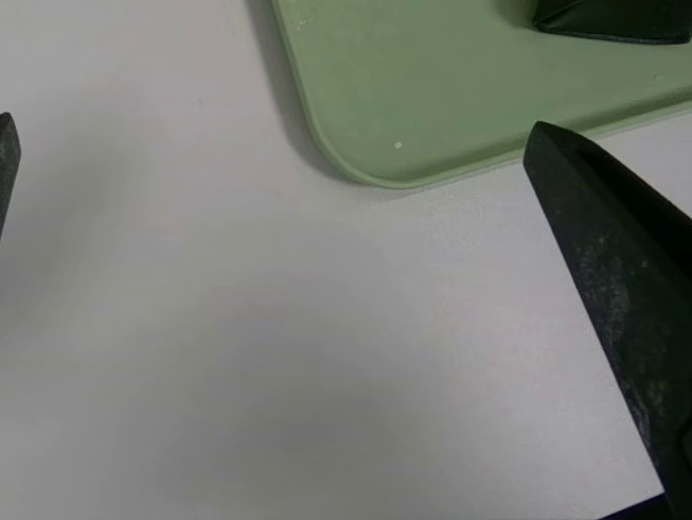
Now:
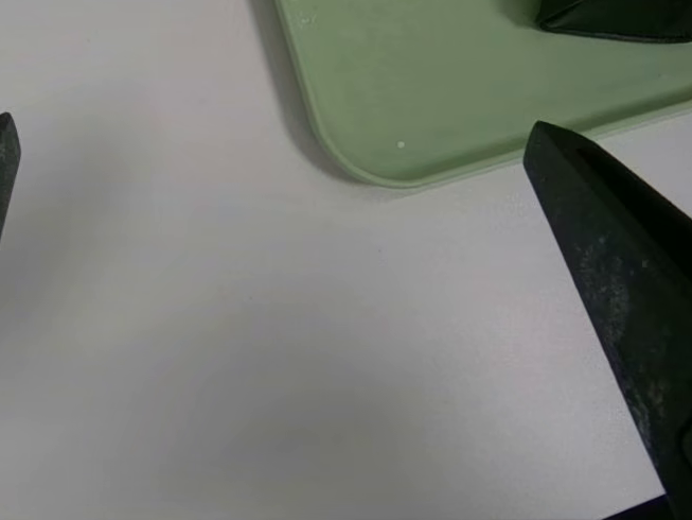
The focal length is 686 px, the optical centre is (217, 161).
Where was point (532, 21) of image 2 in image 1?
[528, 22]
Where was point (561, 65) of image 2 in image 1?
[558, 66]
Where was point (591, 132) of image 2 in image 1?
[590, 132]
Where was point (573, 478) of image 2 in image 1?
[571, 478]
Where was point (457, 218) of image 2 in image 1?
[454, 218]
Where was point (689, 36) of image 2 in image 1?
[685, 37]
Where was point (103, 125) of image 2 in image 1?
[101, 126]
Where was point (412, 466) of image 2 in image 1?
[410, 466]
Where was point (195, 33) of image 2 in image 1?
[193, 34]
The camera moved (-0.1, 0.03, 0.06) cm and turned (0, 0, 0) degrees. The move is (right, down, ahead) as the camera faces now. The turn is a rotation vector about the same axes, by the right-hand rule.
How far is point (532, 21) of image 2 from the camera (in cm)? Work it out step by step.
In image 1: (528, 22)
Lens distortion: small
With the camera's turn undone = (528, 22) rotated by (0, 0, 0) degrees = (528, 22)
Shift in x = 528 − 532 = -4 px, too small to triangulate
Depth ≈ 27.9 cm
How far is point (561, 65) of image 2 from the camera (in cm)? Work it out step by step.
In image 1: (558, 66)
Lens distortion: small
With the camera's turn undone = (558, 66) rotated by (0, 0, 0) degrees = (558, 66)
Shift in x = 558 − 561 = -3 px, too small to triangulate
Depth ≈ 27.8 cm
